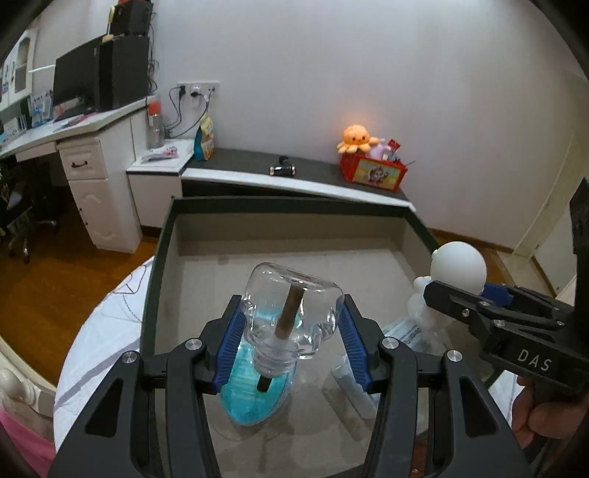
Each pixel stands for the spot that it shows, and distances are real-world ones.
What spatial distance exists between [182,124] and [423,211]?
175.2cm

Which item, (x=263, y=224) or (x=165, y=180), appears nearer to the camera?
(x=263, y=224)

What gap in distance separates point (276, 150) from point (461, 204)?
1.519 m

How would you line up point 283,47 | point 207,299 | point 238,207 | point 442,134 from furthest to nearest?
point 442,134 → point 283,47 → point 238,207 → point 207,299

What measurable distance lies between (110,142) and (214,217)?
2.956 feet

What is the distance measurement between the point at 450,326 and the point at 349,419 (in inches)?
5.78

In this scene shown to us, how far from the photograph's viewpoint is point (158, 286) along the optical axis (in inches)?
5.53

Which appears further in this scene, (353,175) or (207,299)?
(353,175)

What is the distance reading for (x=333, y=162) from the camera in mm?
1276

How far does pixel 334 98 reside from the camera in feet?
3.321

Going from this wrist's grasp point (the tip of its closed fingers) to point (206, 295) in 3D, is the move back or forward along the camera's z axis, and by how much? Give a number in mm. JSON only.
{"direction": "forward", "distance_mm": 58}

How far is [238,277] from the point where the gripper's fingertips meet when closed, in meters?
0.092

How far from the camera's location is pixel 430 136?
1117 millimetres

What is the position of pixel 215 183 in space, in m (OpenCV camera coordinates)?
(-0.321, -0.258, 0.941)

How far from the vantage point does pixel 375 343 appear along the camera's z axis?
77 millimetres

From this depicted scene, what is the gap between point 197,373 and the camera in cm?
6.6

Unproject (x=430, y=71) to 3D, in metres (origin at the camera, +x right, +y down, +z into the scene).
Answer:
(0.812, -0.981, 0.826)

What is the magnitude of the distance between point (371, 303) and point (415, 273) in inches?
3.43

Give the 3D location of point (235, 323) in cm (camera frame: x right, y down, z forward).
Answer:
(-2.4, 3.7, 9.7)

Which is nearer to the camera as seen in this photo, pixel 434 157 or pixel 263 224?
pixel 263 224

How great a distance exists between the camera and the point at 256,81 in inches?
37.06

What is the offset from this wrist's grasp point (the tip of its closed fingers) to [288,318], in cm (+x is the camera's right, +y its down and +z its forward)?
(0.0, 0.0, -3.1)

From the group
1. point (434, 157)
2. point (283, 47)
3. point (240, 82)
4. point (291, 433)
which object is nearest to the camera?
point (291, 433)

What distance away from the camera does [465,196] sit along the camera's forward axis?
140.3cm

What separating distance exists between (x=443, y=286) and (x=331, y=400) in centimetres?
11.5

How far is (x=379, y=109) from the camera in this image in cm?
104.2

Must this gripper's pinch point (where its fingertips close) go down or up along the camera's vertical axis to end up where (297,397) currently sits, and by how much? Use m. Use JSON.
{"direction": "down", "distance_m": 0.080}
